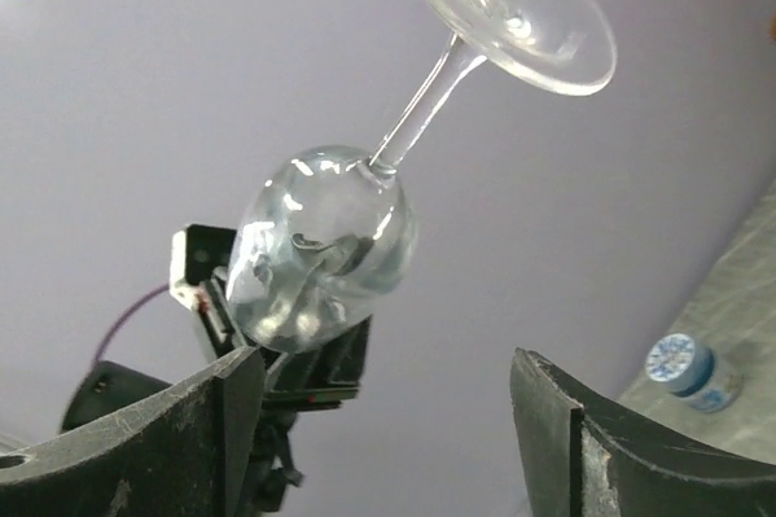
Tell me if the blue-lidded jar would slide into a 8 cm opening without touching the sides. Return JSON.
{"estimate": true}
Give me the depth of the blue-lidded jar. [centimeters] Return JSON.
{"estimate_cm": 58}
